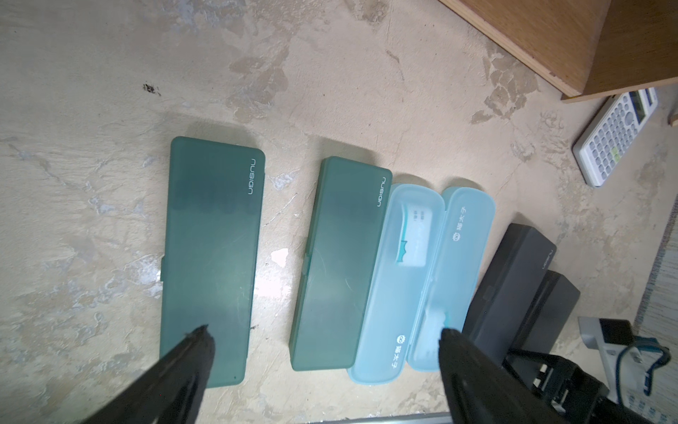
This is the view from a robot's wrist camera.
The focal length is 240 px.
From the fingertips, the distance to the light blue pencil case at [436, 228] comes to 212 mm.
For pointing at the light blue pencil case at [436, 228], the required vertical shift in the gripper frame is down.
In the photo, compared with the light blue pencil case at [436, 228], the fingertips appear lower.
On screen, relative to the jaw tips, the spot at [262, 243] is higher.
